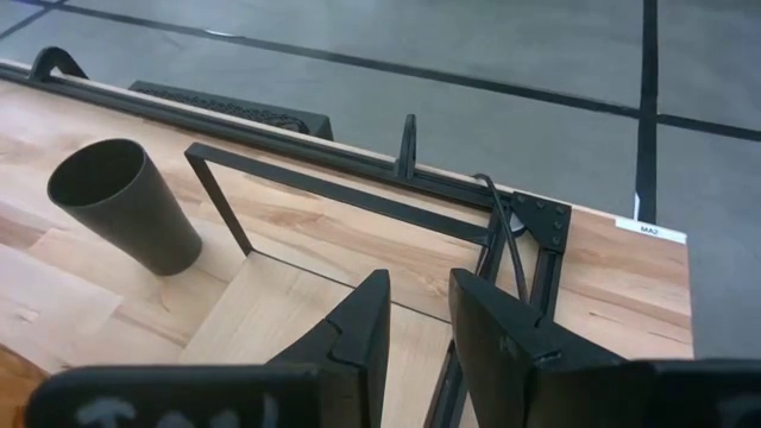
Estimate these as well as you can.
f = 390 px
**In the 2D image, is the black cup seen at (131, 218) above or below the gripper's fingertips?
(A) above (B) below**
(A)

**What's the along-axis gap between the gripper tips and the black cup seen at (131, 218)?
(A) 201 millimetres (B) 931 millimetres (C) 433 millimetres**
(A)

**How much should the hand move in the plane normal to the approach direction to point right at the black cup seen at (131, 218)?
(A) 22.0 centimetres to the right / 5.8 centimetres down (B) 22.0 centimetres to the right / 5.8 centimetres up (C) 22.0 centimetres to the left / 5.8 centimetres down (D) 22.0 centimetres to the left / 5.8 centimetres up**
(C)

